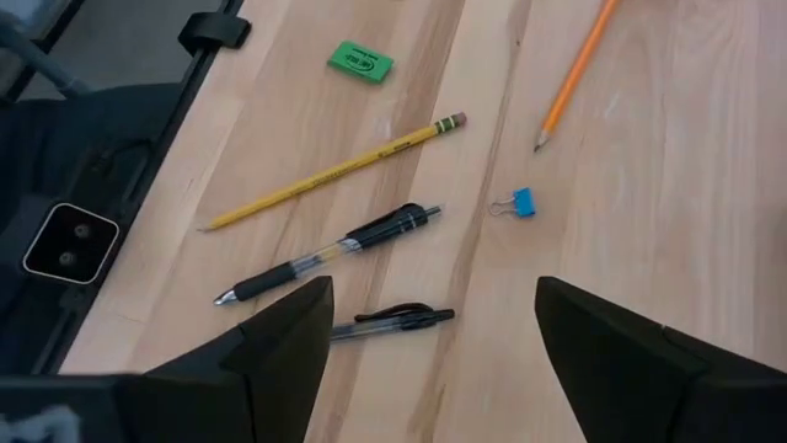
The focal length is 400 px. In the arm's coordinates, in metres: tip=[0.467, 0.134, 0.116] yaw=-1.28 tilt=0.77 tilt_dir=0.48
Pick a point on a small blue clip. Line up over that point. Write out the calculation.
Small blue clip: at (520, 202)
Spot straight below the gripper: (453, 338)
Error right in the picture ≈ 0.043 m
Error up in the picture ≈ 0.075 m
Picture right, in the arm's axes = (cos(yaw), sin(yaw)) = (cos(-1.28), sin(-1.28)) = (0.287, -0.958)
Picture up, in the arm's axes = (-sin(yaw), cos(yaw)) = (0.958, 0.287)
Move = error right · picture right + error up · picture up = 0.043 · (0.287, -0.958) + 0.075 · (0.958, 0.287) = (0.084, -0.020) m
Goal = tip + move = (0.467, 0.134) + (0.084, -0.020) = (0.551, 0.114) m
Length of the move = √(0.084² + (-0.020)²) = 0.086 m
Lined up already (within 0.02 m)? 0.086 ≥ 0.02, so no
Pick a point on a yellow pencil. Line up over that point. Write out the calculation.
Yellow pencil: at (332, 172)
Spot straight below the gripper: (453, 338)
Error right in the picture ≈ -0.071 m
Error up in the picture ≈ 0.103 m
Picture right, in the arm's axes = (cos(yaw), sin(yaw)) = (cos(-1.28), sin(-1.28)) = (0.287, -0.958)
Picture up, in the arm's axes = (-sin(yaw), cos(yaw)) = (0.958, 0.287)
Move = error right · picture right + error up · picture up = -0.071 · (0.287, -0.958) + 0.103 · (0.958, 0.287) = (0.078, 0.098) m
Goal = tip + move = (0.467, 0.134) + (0.078, 0.098) = (0.545, 0.232) m
Length of the move = √(0.078² + 0.098²) = 0.125 m
Lined up already (within 0.02 m)? 0.125 ≥ 0.02, so no
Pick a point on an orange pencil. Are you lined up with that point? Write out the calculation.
Orange pencil: at (576, 74)
Spot straight below the gripper: (453, 338)
Error right in the picture ≈ 0.087 m
Error up in the picture ≈ 0.159 m
Picture right, in the arm's axes = (cos(yaw), sin(yaw)) = (cos(-1.28), sin(-1.28)) = (0.287, -0.958)
Picture up, in the arm's axes = (-sin(yaw), cos(yaw)) = (0.958, 0.287)
Move = error right · picture right + error up · picture up = 0.087 · (0.287, -0.958) + 0.159 · (0.958, 0.287) = (0.177, -0.038) m
Goal = tip + move = (0.467, 0.134) + (0.177, -0.038) = (0.644, 0.096) m
Length of the move = √(0.177² + (-0.038)²) = 0.181 m
Lined up (within 0.02 m)? 0.181 ≥ 0.02, so no
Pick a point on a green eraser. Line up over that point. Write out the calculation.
Green eraser: at (363, 60)
Spot straight below the gripper: (453, 338)
Error right in the picture ≈ -0.052 m
Error up in the picture ≈ 0.189 m
Picture right, in the arm's axes = (cos(yaw), sin(yaw)) = (cos(-1.28), sin(-1.28)) = (0.287, -0.958)
Picture up, in the arm's axes = (-sin(yaw), cos(yaw)) = (0.958, 0.287)
Move = error right · picture right + error up · picture up = -0.052 · (0.287, -0.958) + 0.189 · (0.958, 0.287) = (0.166, 0.104) m
Goal = tip + move = (0.467, 0.134) + (0.166, 0.104) = (0.633, 0.238) m
Length of the move = √(0.166² + 0.104²) = 0.196 m
Lined up already (within 0.02 m)? 0.196 ≥ 0.02, so no
